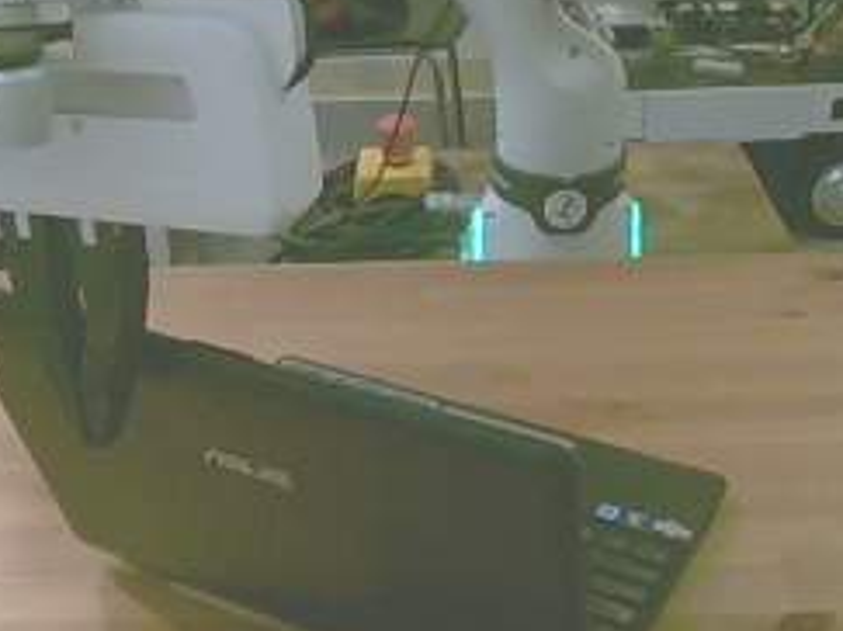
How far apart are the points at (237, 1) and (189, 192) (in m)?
0.064
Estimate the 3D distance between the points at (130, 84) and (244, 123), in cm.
4.5
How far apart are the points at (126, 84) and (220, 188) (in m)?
0.047
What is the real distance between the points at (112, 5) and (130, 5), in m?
0.006
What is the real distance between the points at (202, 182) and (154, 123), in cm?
2.5
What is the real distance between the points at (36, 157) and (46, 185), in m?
0.010
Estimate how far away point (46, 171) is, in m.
0.470
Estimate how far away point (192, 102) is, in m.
0.437
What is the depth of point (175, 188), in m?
0.450
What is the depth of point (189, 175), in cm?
44.6
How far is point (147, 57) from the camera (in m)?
0.435
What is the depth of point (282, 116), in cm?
43.2
